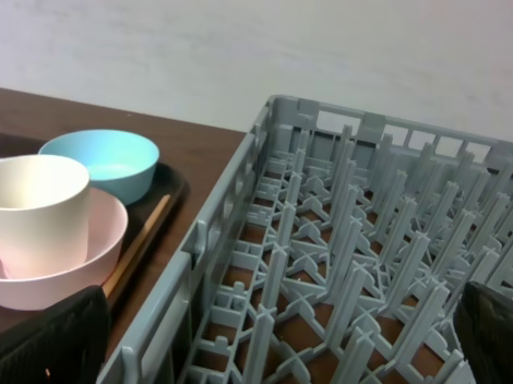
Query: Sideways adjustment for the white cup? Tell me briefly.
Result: Around 193 millimeters to the left.
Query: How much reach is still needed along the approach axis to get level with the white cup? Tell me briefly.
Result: Still 173 millimeters.
